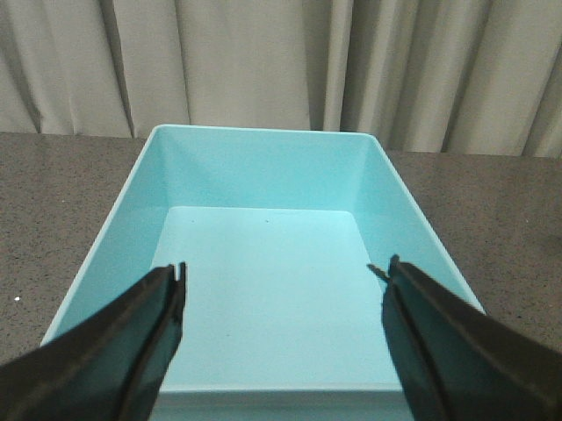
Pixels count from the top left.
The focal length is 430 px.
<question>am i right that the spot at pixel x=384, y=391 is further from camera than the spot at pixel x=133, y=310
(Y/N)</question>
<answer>Y.</answer>
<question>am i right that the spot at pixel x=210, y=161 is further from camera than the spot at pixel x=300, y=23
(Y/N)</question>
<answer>N.</answer>
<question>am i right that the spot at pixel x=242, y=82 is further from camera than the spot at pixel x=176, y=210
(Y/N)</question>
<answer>Y.</answer>
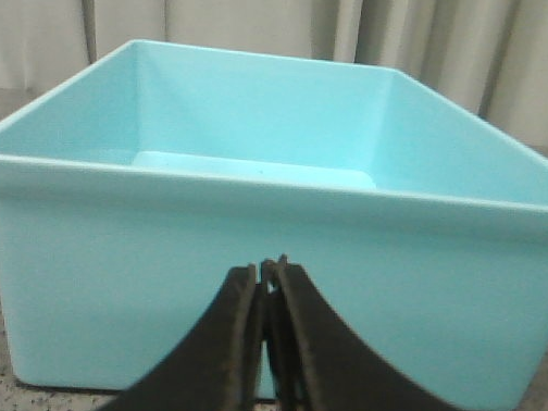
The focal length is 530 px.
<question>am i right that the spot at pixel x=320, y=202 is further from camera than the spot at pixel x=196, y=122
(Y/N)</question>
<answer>N.</answer>
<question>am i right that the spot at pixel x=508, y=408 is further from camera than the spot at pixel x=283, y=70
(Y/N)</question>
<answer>N.</answer>
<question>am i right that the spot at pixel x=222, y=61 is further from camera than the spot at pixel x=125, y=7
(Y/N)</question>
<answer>N.</answer>
